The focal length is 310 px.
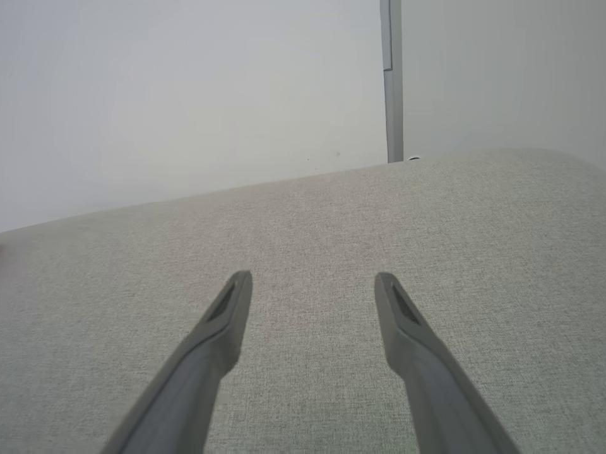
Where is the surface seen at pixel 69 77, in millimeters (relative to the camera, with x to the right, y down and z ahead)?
(-447, -286, 589)

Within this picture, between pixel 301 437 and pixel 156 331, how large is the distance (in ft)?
0.480

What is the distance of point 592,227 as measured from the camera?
0.871 ft

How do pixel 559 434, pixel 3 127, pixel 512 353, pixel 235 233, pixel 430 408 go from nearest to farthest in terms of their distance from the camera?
pixel 430 408 < pixel 559 434 < pixel 512 353 < pixel 235 233 < pixel 3 127

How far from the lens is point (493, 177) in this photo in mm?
364

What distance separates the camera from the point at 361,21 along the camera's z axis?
0.531 meters

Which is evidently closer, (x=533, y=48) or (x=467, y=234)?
(x=467, y=234)

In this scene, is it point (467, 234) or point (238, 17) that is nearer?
point (467, 234)

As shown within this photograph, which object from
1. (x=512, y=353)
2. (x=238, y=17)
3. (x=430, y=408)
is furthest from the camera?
(x=238, y=17)

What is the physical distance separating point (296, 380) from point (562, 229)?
0.867 feet

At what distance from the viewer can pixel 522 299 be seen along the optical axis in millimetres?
217

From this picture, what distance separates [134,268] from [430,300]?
29.3cm

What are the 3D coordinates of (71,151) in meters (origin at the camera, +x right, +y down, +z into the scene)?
(-0.499, -0.163, 0.669)

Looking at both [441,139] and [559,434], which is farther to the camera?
[441,139]

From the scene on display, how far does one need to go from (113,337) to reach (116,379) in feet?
0.140

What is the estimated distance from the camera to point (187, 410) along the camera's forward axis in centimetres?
6.7

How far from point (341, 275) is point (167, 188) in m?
0.575

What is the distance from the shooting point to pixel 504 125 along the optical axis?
25.99 inches

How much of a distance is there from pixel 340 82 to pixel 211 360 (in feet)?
1.967

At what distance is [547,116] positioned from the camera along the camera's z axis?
646 mm

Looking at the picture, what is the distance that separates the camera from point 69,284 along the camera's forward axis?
0.338 m

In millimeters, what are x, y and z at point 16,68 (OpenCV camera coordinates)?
(-547, -303, 578)

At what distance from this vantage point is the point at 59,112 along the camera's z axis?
624 millimetres
